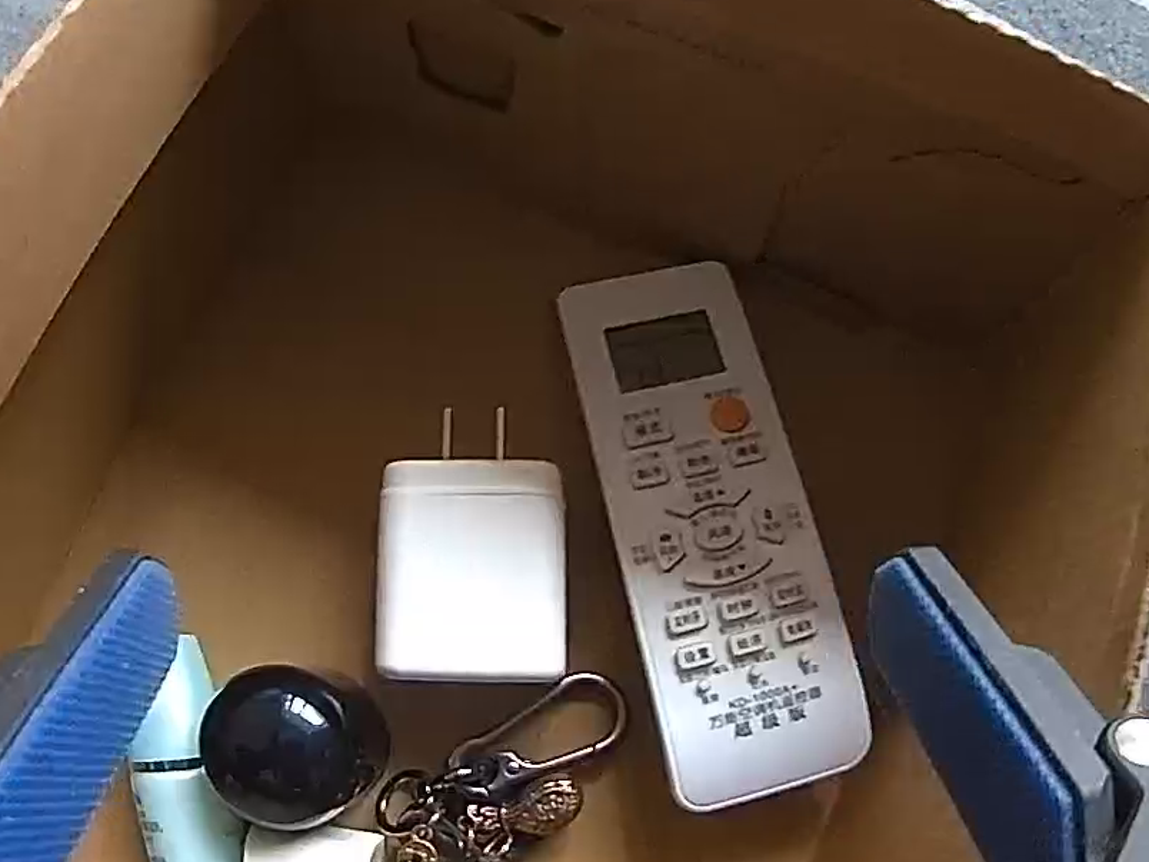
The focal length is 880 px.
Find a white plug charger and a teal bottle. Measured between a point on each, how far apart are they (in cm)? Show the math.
White plug charger: at (472, 575), depth ≈ 18.4 cm
Teal bottle: at (183, 832), depth ≈ 16.1 cm
Gap across the image ≈ 8.9 cm
Depth gap = 18.4 - 16.1 = 2.3 cm
Distance = √(gap across the image² + depth gap²) = √(8.9² + 2.3²) = 9.2 cm
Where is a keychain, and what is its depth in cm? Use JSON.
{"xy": [505, 804], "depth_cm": 17.9}
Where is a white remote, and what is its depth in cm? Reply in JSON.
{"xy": [712, 532], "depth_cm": 19.2}
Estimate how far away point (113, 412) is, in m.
0.214
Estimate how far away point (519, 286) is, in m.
0.240
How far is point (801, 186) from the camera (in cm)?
19.9
